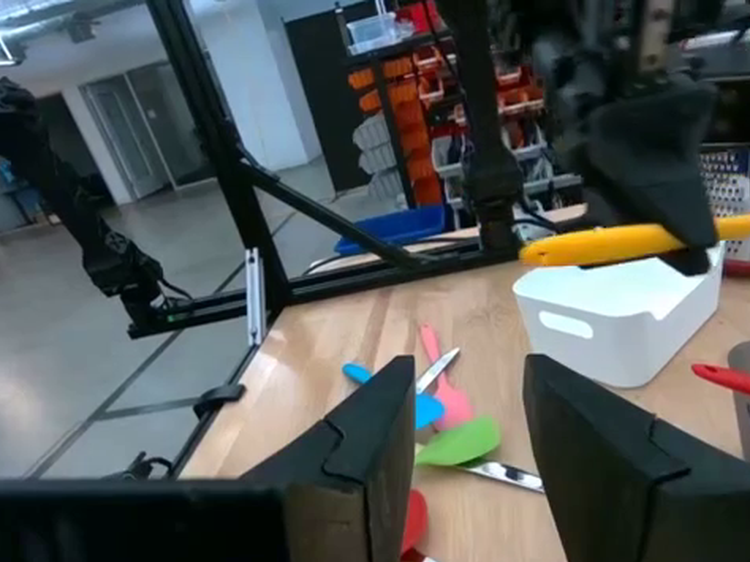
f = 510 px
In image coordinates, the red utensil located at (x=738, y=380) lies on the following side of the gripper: right.
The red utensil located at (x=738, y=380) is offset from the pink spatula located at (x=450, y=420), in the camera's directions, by 15.5 cm right, 6.9 cm up and 18.0 cm back.
